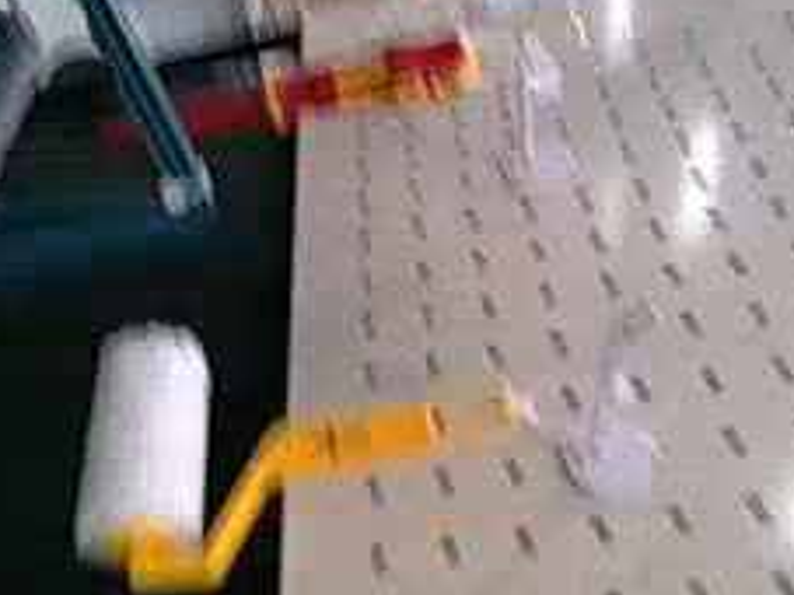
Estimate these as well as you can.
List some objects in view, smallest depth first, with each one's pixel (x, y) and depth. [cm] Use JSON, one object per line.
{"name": "yellow paint roller", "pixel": [145, 470], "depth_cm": 26.1}
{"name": "clear plastic hook", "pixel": [610, 456], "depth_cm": 30.0}
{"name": "clear plastic hook", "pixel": [533, 145], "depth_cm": 41.6}

